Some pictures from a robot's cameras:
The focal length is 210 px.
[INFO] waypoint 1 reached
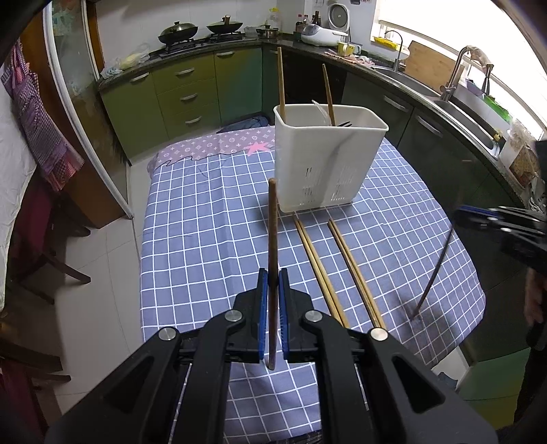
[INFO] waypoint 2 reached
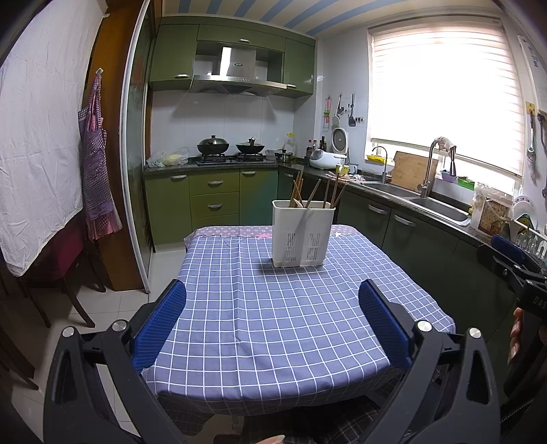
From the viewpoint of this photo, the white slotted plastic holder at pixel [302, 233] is 49 cm away.
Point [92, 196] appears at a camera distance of 90 cm.
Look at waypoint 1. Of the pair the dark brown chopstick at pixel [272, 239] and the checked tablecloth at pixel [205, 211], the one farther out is the checked tablecloth.
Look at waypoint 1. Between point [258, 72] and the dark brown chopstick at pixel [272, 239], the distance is 182 cm.
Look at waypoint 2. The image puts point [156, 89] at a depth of 160 cm.
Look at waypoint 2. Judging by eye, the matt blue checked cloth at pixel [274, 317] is 36 cm from the camera.
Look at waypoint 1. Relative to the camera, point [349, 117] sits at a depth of 26 cm.
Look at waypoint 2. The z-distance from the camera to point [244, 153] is 210 cm.
